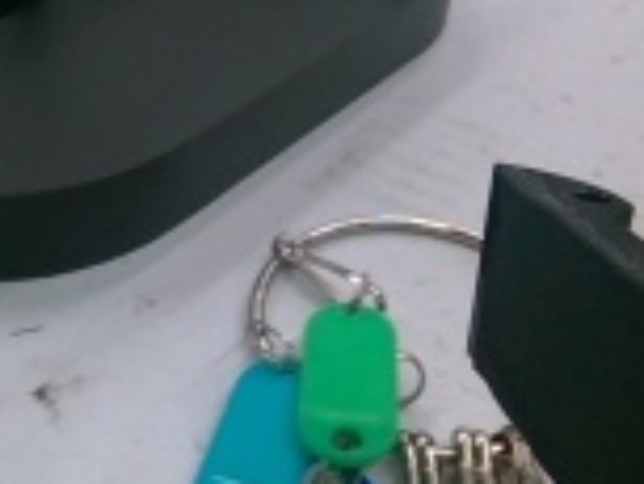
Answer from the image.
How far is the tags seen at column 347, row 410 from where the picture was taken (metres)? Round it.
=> approximately 0.21 metres
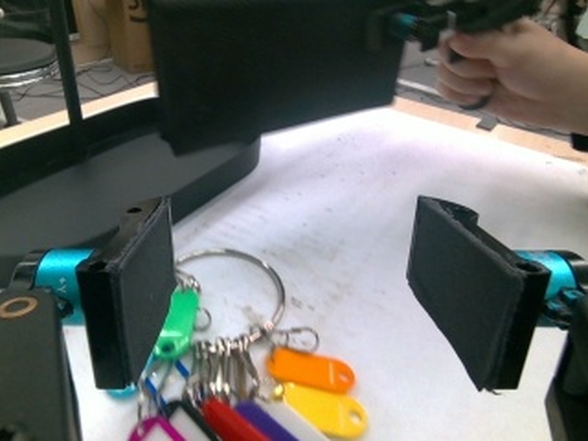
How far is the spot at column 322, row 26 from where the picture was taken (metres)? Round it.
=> approximately 0.26 metres
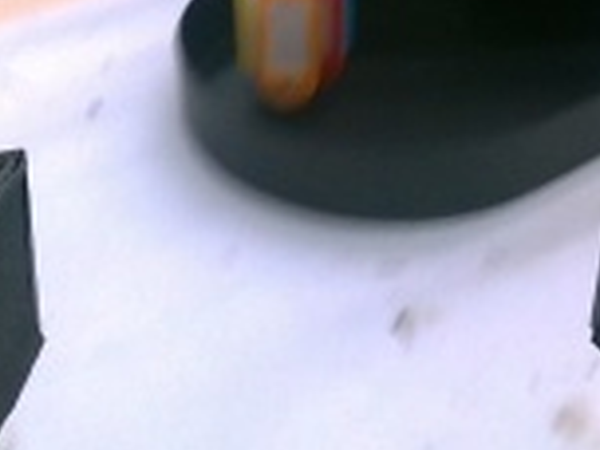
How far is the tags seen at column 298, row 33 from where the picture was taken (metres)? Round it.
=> approximately 0.31 metres
